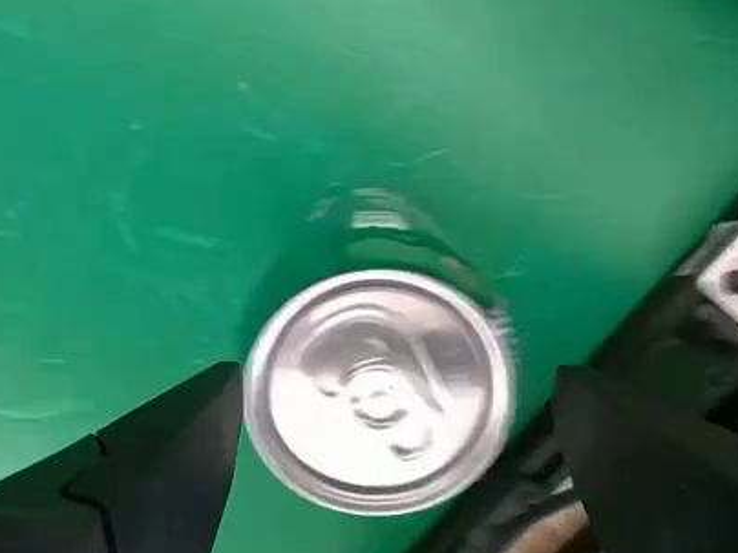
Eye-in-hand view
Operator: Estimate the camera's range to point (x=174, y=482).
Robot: 7.4 centimeters
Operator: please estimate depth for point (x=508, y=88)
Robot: 20.8 centimeters
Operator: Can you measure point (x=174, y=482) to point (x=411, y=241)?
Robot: 15.6 centimeters
